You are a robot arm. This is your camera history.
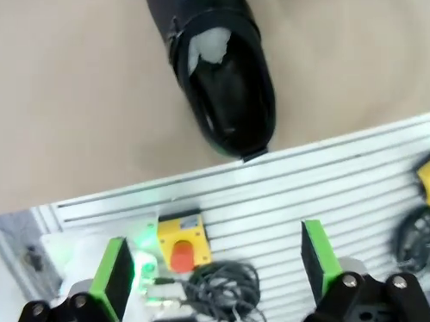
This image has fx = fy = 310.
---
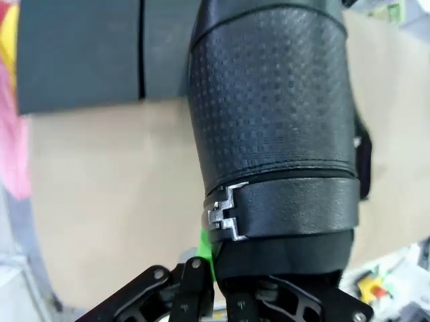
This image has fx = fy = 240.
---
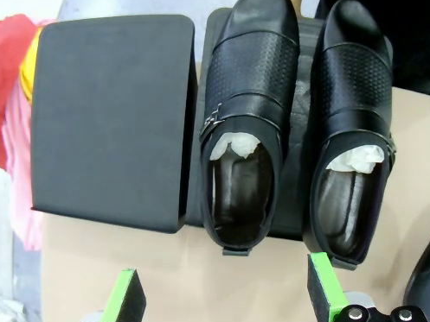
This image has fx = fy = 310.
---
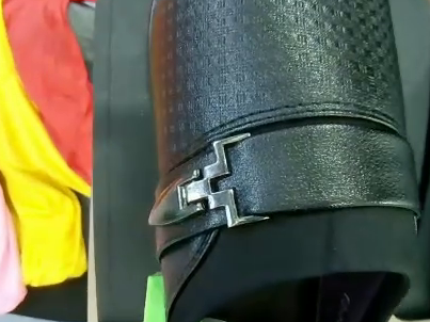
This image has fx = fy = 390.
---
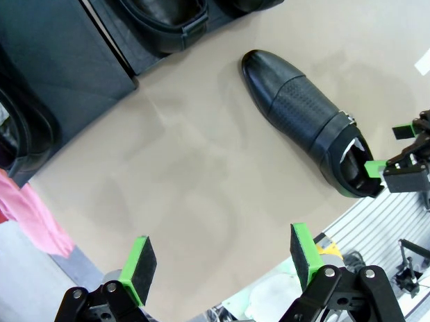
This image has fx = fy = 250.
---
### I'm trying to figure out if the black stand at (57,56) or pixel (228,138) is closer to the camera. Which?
The black stand at (57,56).

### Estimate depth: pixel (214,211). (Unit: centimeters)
Around 38 cm.

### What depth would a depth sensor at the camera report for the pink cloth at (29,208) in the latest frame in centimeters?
Around 71 cm.

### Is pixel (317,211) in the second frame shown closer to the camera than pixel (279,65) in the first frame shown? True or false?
True.

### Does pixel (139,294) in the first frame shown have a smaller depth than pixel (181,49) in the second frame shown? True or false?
False.

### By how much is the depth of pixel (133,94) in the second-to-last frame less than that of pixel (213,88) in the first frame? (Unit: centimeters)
5 cm.

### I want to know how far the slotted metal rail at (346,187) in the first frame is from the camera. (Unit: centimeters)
Around 52 cm.

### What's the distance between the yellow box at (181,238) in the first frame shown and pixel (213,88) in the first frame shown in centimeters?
Around 28 cm.

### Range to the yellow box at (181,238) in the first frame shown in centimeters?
Around 48 cm.

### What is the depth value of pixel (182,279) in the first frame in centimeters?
Around 53 cm.

